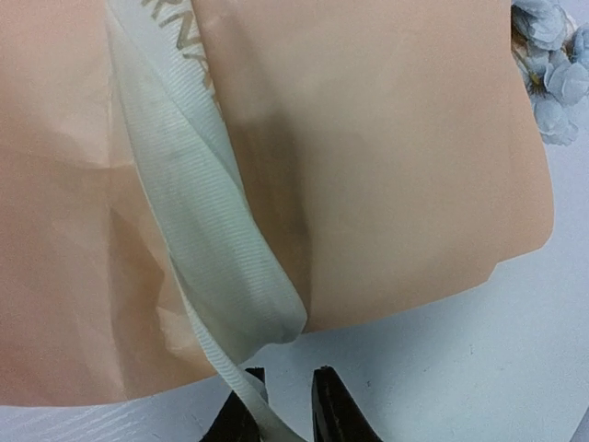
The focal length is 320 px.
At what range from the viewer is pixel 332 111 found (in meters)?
0.128

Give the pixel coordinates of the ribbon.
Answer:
(198, 212)

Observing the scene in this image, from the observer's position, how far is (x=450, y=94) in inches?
5.82

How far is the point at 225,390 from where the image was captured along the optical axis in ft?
0.353

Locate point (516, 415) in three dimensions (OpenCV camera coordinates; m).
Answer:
(0.188, 0.159, 0.179)

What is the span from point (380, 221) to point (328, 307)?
44mm

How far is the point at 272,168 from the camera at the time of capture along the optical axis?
0.402 feet

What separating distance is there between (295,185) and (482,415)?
0.200 metres

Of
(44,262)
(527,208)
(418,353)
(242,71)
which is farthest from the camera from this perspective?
(527,208)

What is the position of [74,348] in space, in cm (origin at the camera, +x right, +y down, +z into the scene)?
(-7.7, 4.5, 9.0)

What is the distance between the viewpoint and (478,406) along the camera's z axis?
159 mm

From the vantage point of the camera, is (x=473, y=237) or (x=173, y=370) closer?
(x=173, y=370)

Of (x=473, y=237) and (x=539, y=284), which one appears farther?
(x=539, y=284)

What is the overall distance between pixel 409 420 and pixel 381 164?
5.23 inches

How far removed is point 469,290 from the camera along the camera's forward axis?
0.159 metres

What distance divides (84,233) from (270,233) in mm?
69

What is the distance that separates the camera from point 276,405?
114mm

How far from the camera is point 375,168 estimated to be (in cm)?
13.5
